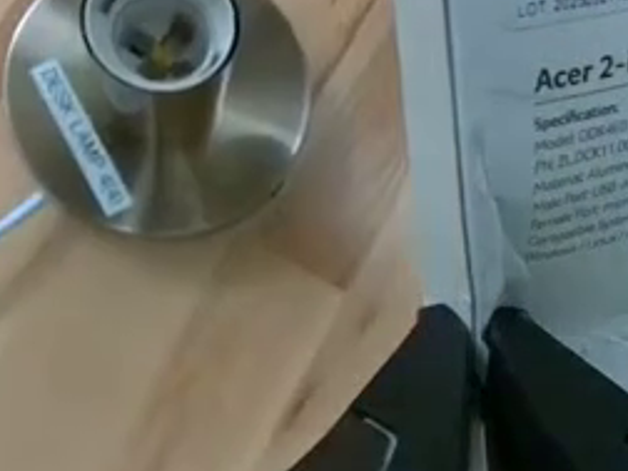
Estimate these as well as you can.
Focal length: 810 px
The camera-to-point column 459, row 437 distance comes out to 7.0 cm.
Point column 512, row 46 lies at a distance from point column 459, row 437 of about 4.5 cm.
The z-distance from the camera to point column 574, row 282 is 10.4 cm.
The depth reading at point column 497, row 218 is 9.7 cm.
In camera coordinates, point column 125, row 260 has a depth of 28.4 cm.
